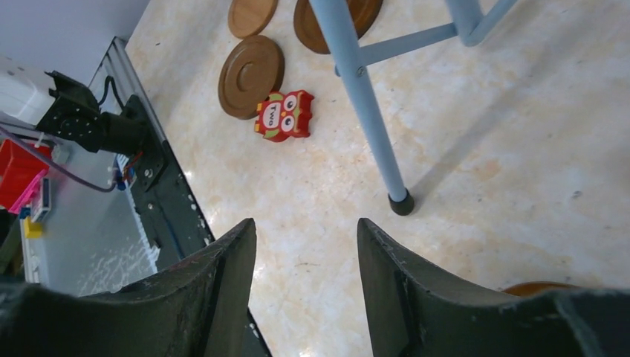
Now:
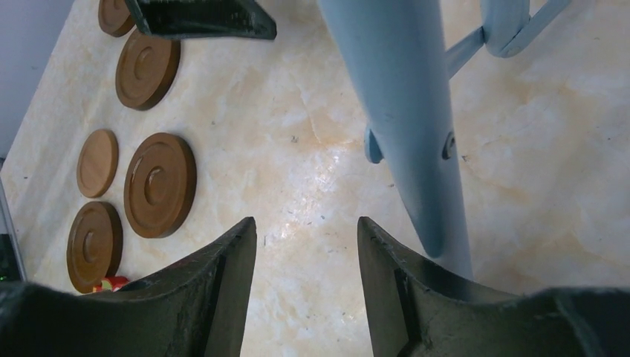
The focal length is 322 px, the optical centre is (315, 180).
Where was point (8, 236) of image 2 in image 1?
[137, 97]
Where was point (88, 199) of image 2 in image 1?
[241, 40]
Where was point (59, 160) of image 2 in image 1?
[200, 18]
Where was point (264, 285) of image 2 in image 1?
[472, 63]
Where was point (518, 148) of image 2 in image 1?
out of view
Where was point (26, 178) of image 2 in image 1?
[158, 45]
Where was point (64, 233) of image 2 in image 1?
[207, 79]
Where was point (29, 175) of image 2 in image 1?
[162, 41]
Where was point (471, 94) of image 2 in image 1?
out of view
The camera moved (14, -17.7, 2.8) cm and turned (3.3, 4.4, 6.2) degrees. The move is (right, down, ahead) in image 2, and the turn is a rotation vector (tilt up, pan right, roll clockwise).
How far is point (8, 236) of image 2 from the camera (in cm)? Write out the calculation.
Match in image 1: (137, 97)
Lens distortion: small
With the camera's turn undone = (137, 97) rotated by (-3.3, -4.4, -6.2) degrees = (98, 135)
Shift in y = 135 − 236 = -101 px
Pixels from centre = 135 − 180 = -45 px
Depth = (focal length × move down − pixels from centre × move ahead) ÷ shift = (322 × (-17.7) − (-45) × 2.8) ÷ (-101) = (-5699.4 − (-126)) ÷ (-101) = -5573.4 ÷ (-101) = 55.2 cm
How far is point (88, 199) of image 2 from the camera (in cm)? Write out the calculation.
Match in image 1: (241, 40)
Lens distortion: small
With the camera's turn undone = (241, 40) rotated by (-3.3, -4.4, -6.2) degrees = (203, 69)
Shift in y = 69 − 199 = -130 px
Pixels from centre = 69 − 180 = -111 px
Depth = (focal length × move down − pixels from centre × move ahead) ÷ shift = (322 × (-17.7) − (-111) × 2.8) ÷ (-130) = (-5699.4 − (-310.8)) ÷ (-130) = -5388.6 ÷ (-130) = 41.5 cm
